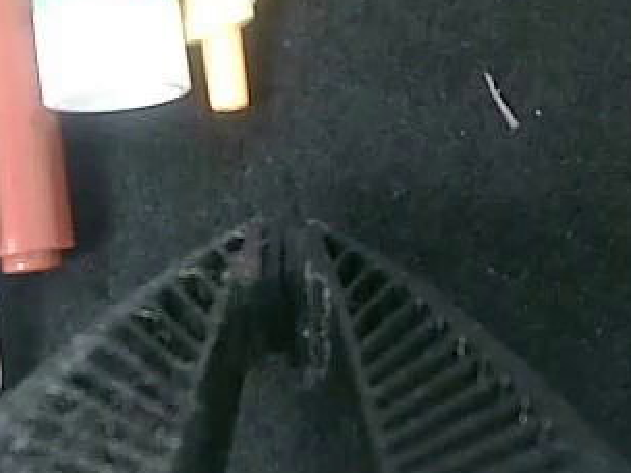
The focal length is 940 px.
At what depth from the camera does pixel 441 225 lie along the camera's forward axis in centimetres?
13.5

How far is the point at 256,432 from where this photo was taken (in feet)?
0.444

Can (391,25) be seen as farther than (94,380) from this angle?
Yes

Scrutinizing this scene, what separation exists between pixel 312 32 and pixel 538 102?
3.4cm

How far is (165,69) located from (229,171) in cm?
2.1

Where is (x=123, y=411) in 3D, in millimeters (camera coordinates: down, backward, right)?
(18, -101, -20)

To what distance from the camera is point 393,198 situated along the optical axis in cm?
13.5

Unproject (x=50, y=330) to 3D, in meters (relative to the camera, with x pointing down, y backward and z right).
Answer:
(0.013, -0.137, -0.037)

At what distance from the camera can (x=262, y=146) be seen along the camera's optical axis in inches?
5.35

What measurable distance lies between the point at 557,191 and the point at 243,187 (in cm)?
4.5

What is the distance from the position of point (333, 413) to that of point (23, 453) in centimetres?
4.7

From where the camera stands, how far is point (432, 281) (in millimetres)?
135

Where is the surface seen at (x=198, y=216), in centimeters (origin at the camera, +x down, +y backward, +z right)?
(-0.3, -13.6, -1.7)

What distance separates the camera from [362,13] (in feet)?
0.444

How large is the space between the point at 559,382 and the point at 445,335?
0.106 ft

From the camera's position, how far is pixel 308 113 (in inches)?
5.34

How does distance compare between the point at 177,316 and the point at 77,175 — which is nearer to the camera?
the point at 177,316

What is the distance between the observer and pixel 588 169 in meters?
0.134

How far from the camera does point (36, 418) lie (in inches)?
3.92

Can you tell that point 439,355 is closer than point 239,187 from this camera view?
Yes
